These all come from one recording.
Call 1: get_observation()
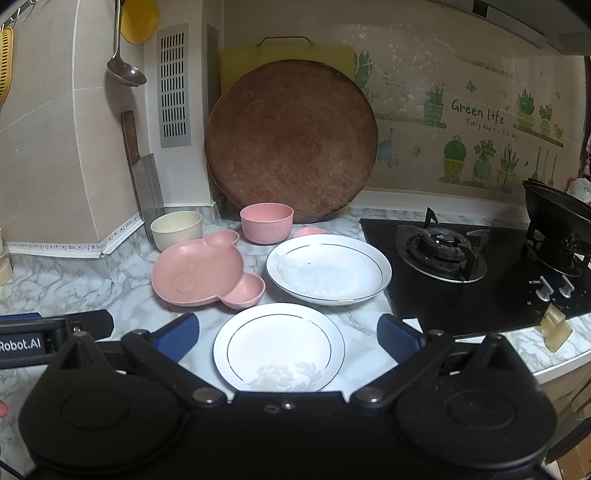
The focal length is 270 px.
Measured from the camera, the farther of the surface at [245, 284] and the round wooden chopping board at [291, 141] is the round wooden chopping board at [291, 141].
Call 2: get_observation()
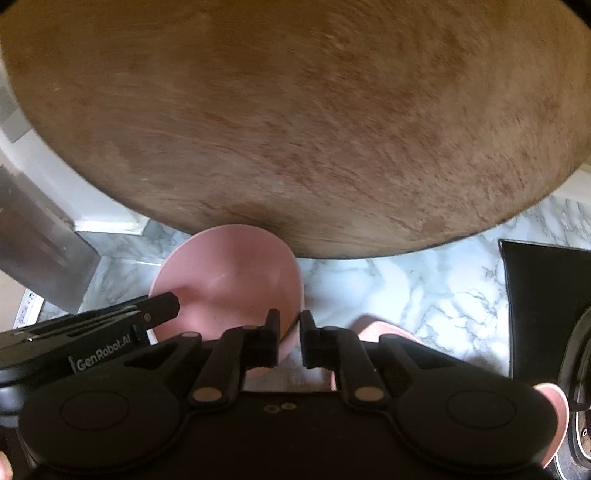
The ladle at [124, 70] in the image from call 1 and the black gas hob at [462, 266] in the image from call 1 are 76 centimetres apart.
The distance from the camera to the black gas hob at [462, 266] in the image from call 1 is 46 centimetres.
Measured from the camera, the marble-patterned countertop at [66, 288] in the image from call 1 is 42 centimetres away.
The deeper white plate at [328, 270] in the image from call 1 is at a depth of 48 centimetres.
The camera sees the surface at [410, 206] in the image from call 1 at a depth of 76 centimetres.
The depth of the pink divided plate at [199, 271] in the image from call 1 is 48 centimetres.
